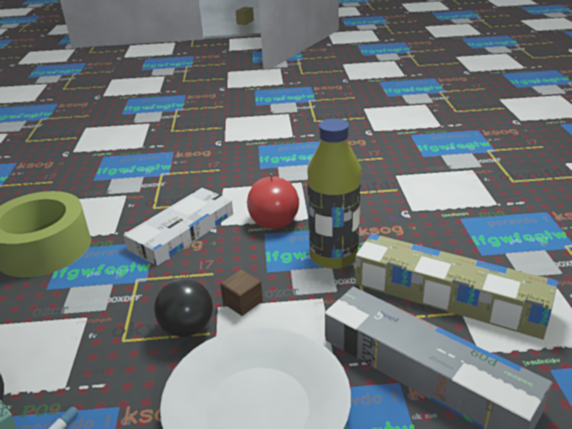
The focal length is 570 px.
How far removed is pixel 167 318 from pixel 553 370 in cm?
35.4

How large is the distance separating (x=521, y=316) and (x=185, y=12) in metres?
1.133

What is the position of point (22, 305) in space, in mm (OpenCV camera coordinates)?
(-284, 98, 617)

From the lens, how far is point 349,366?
20.66 inches

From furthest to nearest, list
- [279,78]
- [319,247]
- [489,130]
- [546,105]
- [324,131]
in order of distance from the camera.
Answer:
[279,78] → [546,105] → [489,130] → [319,247] → [324,131]

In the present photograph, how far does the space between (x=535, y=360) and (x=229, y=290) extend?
29.7 centimetres

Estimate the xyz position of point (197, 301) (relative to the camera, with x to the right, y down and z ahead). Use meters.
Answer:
(-0.084, 0.082, 0.539)

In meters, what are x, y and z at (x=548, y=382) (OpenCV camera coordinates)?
(0.208, 0.134, 0.454)

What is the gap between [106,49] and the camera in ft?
4.591

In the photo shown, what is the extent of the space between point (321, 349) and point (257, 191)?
0.236 meters

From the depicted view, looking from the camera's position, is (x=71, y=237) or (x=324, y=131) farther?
(x=71, y=237)

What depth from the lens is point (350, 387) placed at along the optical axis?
505 millimetres

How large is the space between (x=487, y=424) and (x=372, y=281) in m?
0.191

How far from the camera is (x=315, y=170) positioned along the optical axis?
59.2 centimetres

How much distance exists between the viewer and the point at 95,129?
3.283 feet

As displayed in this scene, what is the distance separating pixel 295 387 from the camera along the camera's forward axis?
19.79 inches

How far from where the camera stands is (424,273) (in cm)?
57.0

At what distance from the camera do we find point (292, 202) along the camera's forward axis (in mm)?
689

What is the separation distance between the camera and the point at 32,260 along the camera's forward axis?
25.43 inches

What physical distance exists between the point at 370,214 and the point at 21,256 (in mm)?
418

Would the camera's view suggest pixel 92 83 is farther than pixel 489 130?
Yes

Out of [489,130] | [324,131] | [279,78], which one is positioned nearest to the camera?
[324,131]
